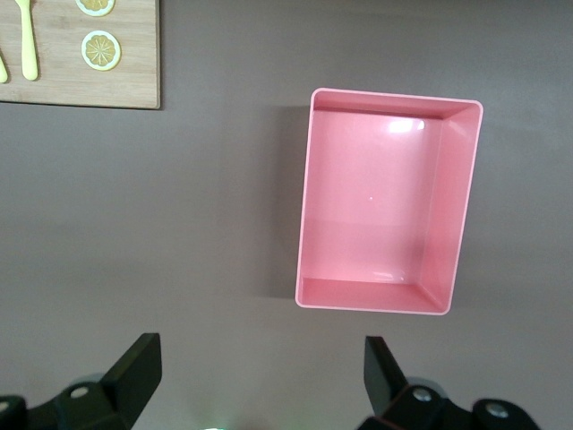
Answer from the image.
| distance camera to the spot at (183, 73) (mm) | 557 |
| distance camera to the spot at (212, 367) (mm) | 656 |
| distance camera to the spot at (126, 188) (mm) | 592 |
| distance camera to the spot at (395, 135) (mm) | 577 |
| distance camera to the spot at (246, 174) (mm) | 588 |
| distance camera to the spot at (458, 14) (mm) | 542 |
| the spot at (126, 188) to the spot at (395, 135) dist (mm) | 464 |
